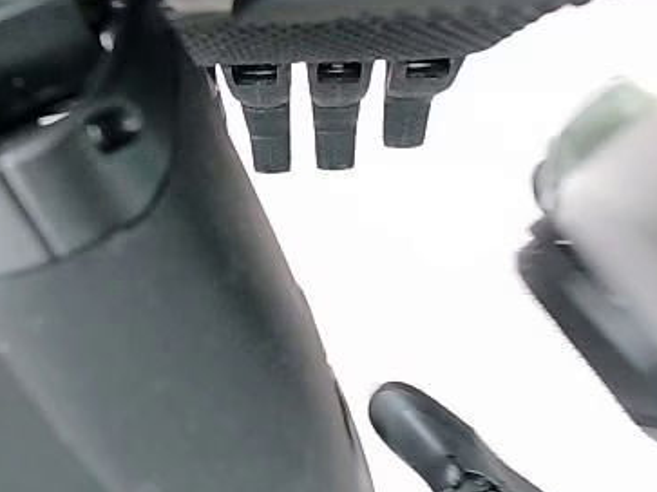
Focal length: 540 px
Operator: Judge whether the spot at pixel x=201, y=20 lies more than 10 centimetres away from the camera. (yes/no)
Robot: No
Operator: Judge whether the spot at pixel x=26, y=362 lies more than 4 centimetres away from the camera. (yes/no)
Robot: Yes
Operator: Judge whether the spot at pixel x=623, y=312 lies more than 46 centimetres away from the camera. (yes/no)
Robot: No
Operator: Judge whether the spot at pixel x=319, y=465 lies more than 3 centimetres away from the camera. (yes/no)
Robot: Yes
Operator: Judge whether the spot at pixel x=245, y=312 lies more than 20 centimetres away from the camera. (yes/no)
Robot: No
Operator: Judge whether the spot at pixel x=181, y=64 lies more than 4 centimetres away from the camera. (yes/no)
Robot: Yes
